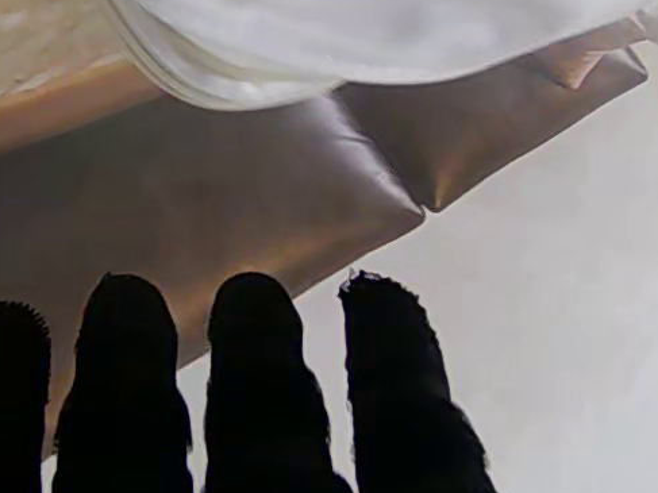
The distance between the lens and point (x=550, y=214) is 70 cm.
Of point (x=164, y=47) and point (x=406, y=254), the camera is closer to point (x=164, y=47).
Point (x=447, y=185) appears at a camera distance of 65 cm.
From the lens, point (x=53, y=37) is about 41 cm away.
